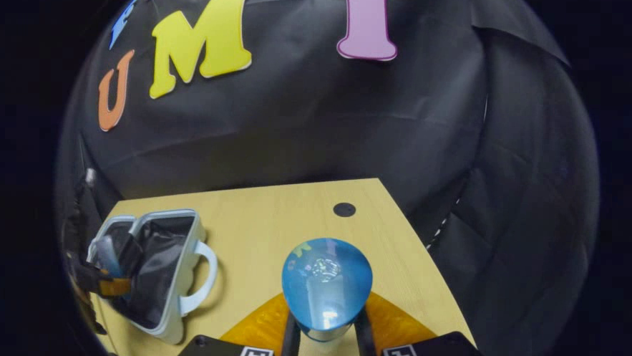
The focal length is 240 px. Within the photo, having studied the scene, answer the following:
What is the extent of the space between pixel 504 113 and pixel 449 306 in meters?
0.70

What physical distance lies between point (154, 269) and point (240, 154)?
409 millimetres

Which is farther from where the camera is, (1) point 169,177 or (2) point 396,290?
(1) point 169,177

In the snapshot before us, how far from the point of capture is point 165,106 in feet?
1.67

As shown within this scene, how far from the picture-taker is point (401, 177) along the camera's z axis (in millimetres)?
693

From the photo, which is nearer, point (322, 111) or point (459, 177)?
point (322, 111)

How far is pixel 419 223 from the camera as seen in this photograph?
2.732 feet

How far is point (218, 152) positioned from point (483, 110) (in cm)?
88.1

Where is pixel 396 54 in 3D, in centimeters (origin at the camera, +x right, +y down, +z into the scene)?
(20.2, -37.1, 47.2)

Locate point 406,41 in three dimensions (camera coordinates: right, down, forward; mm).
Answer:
(233, -427, 462)

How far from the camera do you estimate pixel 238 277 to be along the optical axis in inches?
14.06

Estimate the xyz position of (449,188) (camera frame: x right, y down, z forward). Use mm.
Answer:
(509, 35, 745)

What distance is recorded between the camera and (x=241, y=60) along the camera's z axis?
1.522 ft

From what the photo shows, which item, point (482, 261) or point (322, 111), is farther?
point (482, 261)

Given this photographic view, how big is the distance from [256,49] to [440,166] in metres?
0.69

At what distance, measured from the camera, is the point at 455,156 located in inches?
26.49

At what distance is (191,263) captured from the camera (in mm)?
345

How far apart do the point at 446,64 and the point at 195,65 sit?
2.312 feet

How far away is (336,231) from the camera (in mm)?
473

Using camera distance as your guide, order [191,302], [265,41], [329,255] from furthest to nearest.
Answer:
[265,41], [191,302], [329,255]

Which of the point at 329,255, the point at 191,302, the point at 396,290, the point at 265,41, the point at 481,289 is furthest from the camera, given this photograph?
the point at 481,289

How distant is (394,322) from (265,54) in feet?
1.93

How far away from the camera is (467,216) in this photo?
2.465ft
